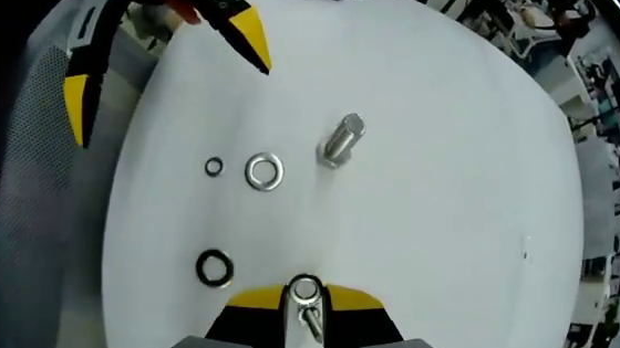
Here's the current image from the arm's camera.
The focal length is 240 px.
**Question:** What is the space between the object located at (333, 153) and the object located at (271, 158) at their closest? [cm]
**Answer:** 3.4

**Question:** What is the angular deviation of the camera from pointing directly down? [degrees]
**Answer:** 17

